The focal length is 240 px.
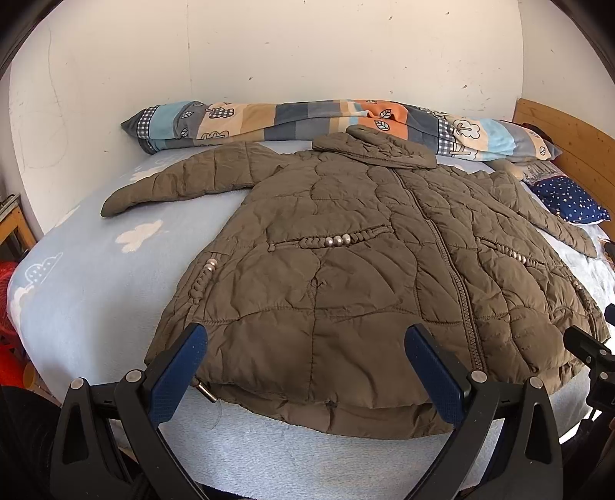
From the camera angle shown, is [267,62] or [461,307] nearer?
[461,307]

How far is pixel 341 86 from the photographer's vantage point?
958 mm

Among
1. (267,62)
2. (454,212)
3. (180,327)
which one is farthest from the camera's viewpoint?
(267,62)

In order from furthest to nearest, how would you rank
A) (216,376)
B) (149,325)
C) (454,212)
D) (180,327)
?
(454,212), (149,325), (180,327), (216,376)

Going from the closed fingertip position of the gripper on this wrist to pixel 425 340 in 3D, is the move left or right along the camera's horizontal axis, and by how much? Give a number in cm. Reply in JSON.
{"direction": "right", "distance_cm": 5.1}

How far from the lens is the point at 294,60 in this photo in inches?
34.84

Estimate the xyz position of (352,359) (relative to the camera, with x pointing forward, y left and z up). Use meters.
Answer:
(0.141, -0.030, -0.066)

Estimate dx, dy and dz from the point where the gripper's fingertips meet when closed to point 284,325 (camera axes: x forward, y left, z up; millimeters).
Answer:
(31, 15, -13)

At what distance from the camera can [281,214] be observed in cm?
28.7

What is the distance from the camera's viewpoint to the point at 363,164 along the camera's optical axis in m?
0.462

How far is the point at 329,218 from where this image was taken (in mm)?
272

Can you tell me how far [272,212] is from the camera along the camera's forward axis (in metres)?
0.290

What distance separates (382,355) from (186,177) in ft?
1.447

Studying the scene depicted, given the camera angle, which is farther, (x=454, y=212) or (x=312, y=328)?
(x=454, y=212)

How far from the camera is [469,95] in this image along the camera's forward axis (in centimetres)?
83.8

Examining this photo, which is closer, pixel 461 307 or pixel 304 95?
pixel 461 307

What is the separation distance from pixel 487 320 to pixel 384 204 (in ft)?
0.657

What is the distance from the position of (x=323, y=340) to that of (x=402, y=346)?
0.182ft

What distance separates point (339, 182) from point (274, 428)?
32.9 centimetres

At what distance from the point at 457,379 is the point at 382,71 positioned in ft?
4.287

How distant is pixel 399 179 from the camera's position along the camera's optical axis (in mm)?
396

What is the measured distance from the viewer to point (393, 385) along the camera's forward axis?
126mm

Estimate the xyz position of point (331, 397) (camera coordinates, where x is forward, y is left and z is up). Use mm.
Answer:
(125, -15, -85)

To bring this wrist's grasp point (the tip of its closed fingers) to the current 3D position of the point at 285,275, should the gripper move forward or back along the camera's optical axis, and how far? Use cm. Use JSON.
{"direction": "forward", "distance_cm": 7.0}

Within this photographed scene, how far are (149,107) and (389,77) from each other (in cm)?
111.6

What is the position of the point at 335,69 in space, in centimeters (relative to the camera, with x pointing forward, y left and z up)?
(89.8, -14.6, 93.4)

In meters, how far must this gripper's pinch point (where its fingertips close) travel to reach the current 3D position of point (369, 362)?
0.053
